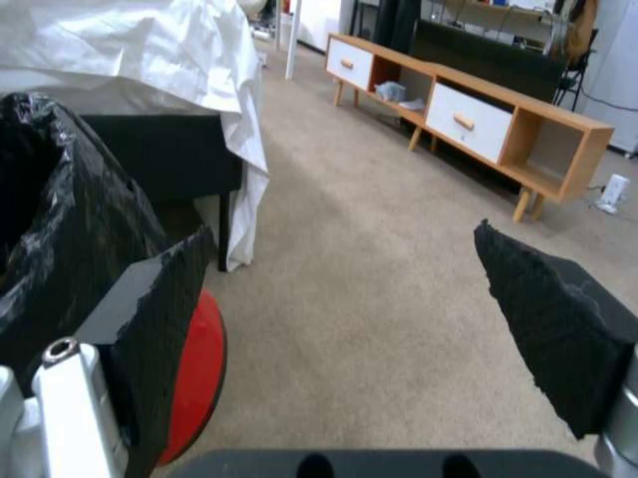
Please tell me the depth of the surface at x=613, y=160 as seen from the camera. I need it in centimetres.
about 291.5 cm
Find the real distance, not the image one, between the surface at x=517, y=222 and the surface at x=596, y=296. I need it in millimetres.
about 1660 mm
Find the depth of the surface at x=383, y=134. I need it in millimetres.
about 2111 mm
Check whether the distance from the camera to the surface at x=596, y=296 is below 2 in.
no
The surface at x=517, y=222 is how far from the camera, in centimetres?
about 150.6 cm
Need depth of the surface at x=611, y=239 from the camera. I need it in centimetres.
about 157.7 cm
